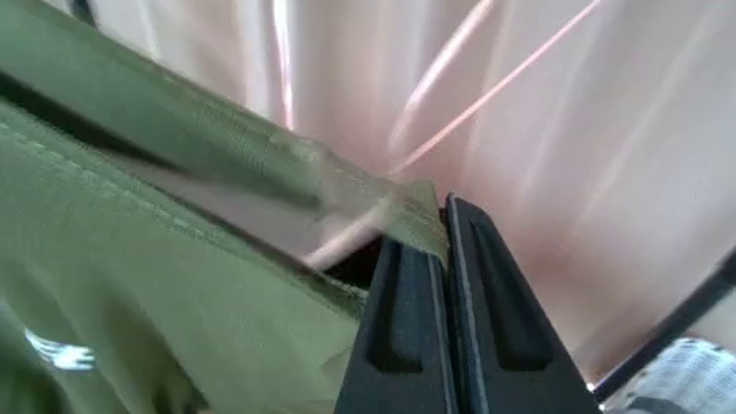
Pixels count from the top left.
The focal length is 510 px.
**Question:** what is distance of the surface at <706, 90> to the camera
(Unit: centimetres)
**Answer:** 50.9cm

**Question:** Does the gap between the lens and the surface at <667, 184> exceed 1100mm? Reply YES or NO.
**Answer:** NO

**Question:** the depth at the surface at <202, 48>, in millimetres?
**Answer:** 748mm

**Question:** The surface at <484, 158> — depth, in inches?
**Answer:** 28.0in

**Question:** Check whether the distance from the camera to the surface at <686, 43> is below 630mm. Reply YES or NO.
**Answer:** YES

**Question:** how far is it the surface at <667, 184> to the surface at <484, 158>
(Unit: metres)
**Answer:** 0.237m

